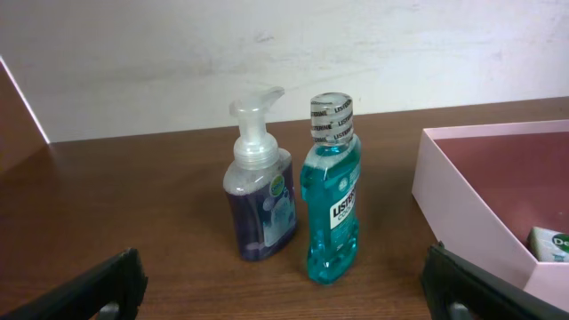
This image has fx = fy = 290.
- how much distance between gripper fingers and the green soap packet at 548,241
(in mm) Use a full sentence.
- The fingertips are 291 millimeters from the green soap packet at 548,241.
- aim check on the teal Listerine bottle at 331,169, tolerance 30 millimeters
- No
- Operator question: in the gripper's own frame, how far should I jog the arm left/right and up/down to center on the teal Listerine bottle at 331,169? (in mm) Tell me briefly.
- Go 34 millimeters right and 26 millimeters down.
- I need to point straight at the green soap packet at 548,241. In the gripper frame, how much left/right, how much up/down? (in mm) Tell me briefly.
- You'd move 238 millimeters right and 107 millimeters down.
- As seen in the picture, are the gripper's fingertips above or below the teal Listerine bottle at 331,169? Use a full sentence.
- The gripper's fingertips appear below the teal Listerine bottle at 331,169 in the picture.
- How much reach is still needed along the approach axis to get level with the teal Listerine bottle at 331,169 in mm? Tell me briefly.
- Something like 116 millimeters.
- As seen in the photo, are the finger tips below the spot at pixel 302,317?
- No.
